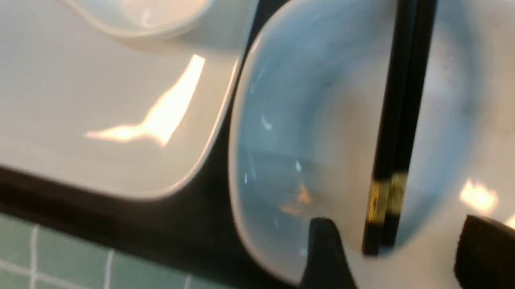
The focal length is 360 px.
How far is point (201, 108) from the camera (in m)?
0.165
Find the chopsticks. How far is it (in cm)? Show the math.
Pixel: (402, 100)
Opposite edges: (379, 124), (415, 130)
Size in the image = √((415 − 379)² + (130 − 124)²) = 36 px
Actual size ≈ 1.4 cm
Distance = focal length × actual size / size in the image = 360 × 1.4 / 36 = 14.0 cm
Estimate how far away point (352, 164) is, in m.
0.167
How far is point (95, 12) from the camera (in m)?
0.162
